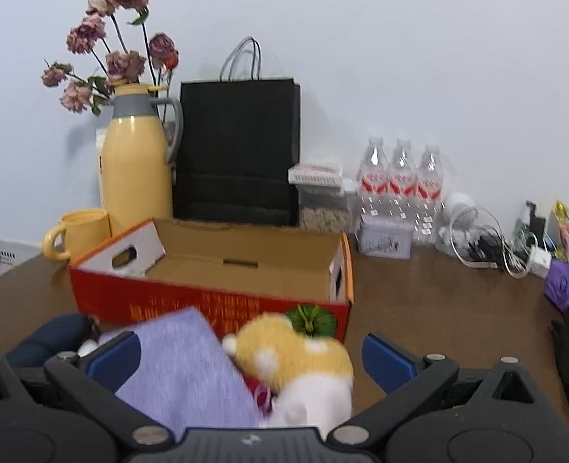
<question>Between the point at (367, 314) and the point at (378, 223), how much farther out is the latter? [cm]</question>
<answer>21 centimeters</answer>
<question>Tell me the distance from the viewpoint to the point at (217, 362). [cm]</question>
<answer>24 centimeters</answer>
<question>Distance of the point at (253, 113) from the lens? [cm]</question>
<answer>65 centimeters</answer>
